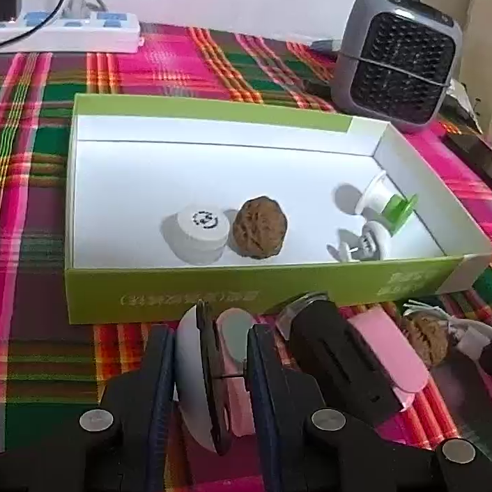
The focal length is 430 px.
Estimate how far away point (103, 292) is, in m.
0.16
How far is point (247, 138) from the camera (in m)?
0.30
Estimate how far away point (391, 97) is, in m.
0.37
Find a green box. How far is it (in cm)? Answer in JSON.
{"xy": [144, 159], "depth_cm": 26.8}
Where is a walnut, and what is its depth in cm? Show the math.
Position in the image: (260, 221)
Endpoints: (234, 220), (285, 234)
Size in the image = sqrt((285 - 234)**2 + (234 - 220)**2) = 53 px
Physical size ~ 2.6 cm
Depth = focal length * physical size / size in the image = 430 * 2.6 / 53 = 21.1 cm
